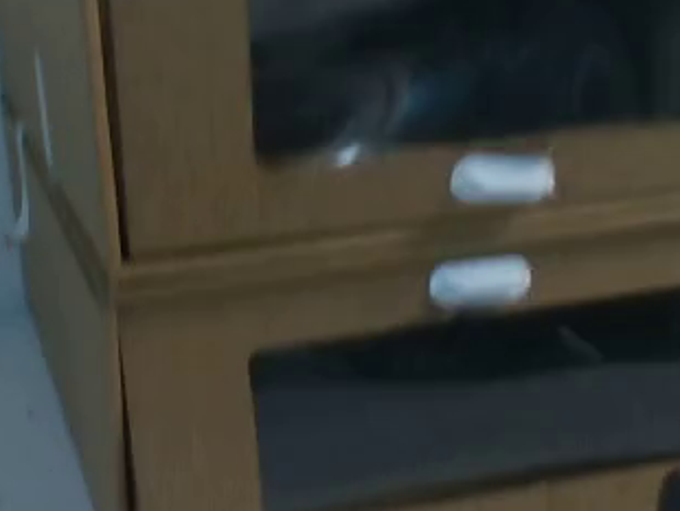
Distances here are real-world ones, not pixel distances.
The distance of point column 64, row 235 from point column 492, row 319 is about 17.4 centimetres.
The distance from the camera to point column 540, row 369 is 51.4 centimetres.
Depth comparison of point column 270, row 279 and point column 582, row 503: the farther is point column 582, row 503.
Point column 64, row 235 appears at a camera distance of 53.1 centimetres.
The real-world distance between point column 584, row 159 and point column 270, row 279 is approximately 12.4 centimetres.
